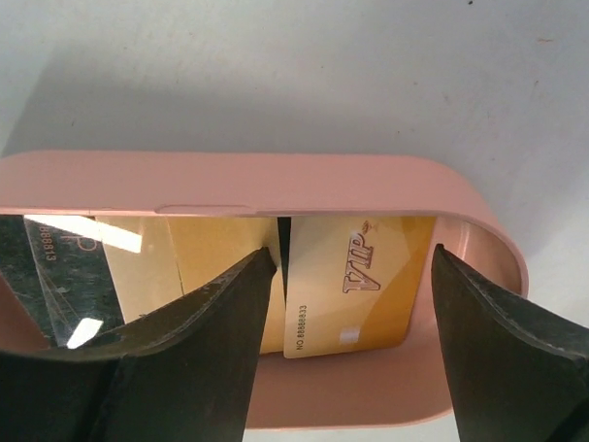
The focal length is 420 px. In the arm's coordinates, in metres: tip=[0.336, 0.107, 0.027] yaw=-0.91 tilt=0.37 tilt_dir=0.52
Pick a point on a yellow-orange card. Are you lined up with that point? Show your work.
Yellow-orange card: at (357, 255)
Going straight down, the gripper lands at: (349, 255)
Gap right in the picture ≈ 0.002 m
Gap up in the picture ≈ 0.000 m
Picture right, in the arm's axes = (cos(yaw), sin(yaw)) = (cos(-0.91), sin(-0.91)) = (0.614, -0.790)
Picture up, in the arm's axes = (-sin(yaw), cos(yaw)) = (0.790, 0.614)
Move = gap right * picture right + gap up * picture up = 0.002 * (0.614, -0.790) + 0.000 * (0.790, 0.614) = (0.001, -0.002) m
Goal = tip + move = (0.336, 0.107) + (0.001, -0.002) = (0.337, 0.105) m
Length of the move = sqrt(0.001^2 + (-0.002)^2) = 0.002 m
Lined up (within 0.02 m)? 0.002 < 0.02, so yes
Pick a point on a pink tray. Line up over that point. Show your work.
Pink tray: at (379, 388)
Going straight down, the gripper lands at: (349, 255)
Gap right in the picture ≈ 0.012 m
Gap up in the picture ≈ -0.064 m
Picture right, in the arm's axes = (cos(yaw), sin(yaw)) = (cos(-0.91), sin(-0.91)) = (0.614, -0.790)
Picture up, in the arm's axes = (-sin(yaw), cos(yaw)) = (0.790, 0.614)
Move = gap right * picture right + gap up * picture up = 0.012 * (0.614, -0.790) + (-0.064) * (0.790, 0.614) = (-0.043, -0.049) m
Goal = tip + move = (0.336, 0.107) + (-0.043, -0.049) = (0.293, 0.058) m
Length of the move = sqrt((-0.043)^2 + (-0.049)^2) = 0.065 m
Lined up before moving (within 0.02 m)? 0.065 >= 0.02, so no
